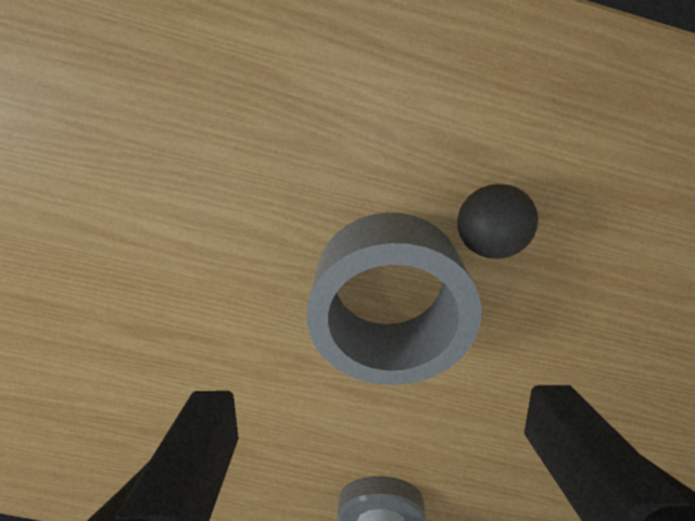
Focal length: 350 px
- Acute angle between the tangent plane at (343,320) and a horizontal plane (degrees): 90°
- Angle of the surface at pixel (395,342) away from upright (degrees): 0°
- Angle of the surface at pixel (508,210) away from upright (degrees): 52°
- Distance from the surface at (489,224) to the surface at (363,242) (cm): 6.7 cm
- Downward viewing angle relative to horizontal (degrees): 63°
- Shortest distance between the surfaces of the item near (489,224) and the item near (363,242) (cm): 0.7 cm
